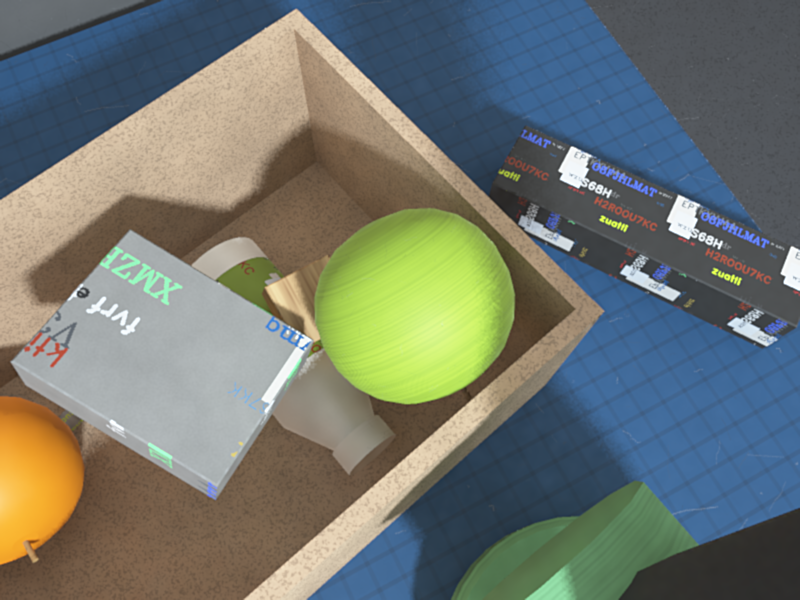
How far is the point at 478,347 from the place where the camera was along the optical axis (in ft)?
0.889

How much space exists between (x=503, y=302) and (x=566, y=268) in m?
0.166

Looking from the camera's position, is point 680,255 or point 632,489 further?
point 680,255

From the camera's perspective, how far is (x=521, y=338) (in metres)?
0.364

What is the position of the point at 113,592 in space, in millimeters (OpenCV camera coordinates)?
(-142, 145, 362)

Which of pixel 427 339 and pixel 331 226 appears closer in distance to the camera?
pixel 427 339

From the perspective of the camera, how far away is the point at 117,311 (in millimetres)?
292

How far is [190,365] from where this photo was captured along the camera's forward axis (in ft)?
0.952

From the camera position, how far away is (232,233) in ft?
1.421

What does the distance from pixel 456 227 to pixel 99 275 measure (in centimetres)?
14.5

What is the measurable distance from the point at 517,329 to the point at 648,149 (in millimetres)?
178

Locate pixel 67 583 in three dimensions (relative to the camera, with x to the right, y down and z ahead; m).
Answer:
(-0.165, 0.141, 0.363)

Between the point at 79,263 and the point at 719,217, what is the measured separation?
337mm

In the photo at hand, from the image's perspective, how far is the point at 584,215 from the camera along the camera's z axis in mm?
400

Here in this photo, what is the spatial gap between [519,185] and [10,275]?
260 mm

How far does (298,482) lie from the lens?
382 millimetres

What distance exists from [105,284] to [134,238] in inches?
0.94

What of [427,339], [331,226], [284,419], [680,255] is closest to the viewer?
[427,339]

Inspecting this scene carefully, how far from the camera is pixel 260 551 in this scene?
14.57 inches

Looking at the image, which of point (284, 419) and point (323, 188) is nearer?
point (284, 419)

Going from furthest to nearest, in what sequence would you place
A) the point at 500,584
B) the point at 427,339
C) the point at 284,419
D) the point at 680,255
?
the point at 680,255 → the point at 284,419 → the point at 500,584 → the point at 427,339

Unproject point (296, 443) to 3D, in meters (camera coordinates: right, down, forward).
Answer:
(-0.055, 0.076, 0.390)

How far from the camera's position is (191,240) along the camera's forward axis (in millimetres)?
420
